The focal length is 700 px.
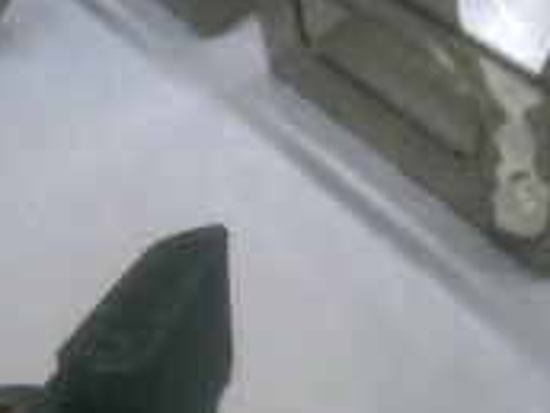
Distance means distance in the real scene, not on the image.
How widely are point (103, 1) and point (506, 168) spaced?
22.5 centimetres

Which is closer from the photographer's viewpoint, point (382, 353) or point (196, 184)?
point (382, 353)

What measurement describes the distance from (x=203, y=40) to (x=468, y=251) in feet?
0.516

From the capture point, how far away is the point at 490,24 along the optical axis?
268mm

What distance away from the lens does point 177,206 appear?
256mm

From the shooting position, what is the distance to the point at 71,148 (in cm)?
28.3

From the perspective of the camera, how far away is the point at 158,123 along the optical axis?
0.934 feet

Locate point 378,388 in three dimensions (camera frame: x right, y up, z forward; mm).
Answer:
(31, -53, 200)

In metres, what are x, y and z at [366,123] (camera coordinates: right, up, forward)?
(0.033, 0.030, 0.247)

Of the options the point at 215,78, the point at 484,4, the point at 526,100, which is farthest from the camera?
the point at 215,78

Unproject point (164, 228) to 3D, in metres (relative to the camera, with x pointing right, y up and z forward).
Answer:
(-0.038, -0.008, 0.251)

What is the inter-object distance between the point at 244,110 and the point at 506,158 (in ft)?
0.404

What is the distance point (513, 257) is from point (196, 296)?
16.0 cm

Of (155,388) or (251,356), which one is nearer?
(155,388)

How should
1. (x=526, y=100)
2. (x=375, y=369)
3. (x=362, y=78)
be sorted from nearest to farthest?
(x=526, y=100)
(x=375, y=369)
(x=362, y=78)

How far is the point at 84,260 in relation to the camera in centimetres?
24.7

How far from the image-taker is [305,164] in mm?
259

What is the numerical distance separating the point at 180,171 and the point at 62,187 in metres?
0.044

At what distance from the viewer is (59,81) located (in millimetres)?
310

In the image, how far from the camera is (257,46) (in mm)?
307

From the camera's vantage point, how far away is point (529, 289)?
212mm

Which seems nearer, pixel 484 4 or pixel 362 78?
pixel 362 78

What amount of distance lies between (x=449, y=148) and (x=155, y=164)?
0.376 feet
